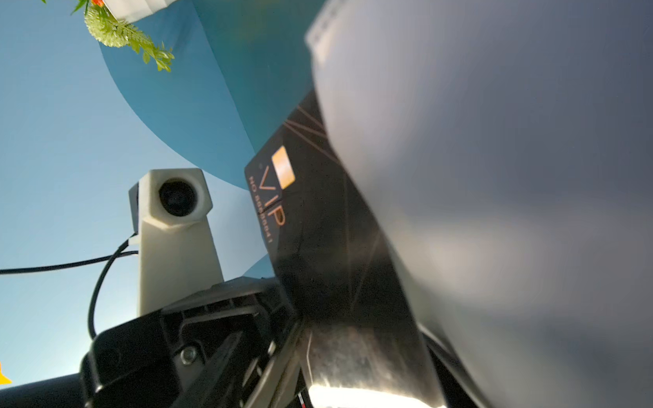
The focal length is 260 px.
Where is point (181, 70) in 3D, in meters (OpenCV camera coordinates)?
(-0.302, -0.260, 0.528)

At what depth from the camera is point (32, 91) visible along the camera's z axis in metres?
0.469

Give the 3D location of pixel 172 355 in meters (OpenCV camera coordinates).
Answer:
(-0.065, 0.059, 0.111)

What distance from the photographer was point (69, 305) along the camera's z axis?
0.533 meters

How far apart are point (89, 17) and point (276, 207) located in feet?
1.666

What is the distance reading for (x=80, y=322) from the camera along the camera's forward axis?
54.3 centimetres

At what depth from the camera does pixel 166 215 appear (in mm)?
143

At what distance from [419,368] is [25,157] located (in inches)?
28.70

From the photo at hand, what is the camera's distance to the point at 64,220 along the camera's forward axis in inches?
20.12

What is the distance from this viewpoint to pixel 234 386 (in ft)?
0.291

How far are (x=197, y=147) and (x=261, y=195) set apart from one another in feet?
1.729

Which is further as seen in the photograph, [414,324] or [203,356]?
[203,356]

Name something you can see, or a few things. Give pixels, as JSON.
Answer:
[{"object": "black card", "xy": [308, 229]}]

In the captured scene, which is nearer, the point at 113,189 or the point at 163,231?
the point at 163,231

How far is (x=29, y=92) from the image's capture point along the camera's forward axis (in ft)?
1.534

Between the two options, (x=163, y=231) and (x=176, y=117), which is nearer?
(x=163, y=231)

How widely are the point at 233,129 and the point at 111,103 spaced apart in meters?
0.237

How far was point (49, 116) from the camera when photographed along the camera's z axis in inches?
18.97
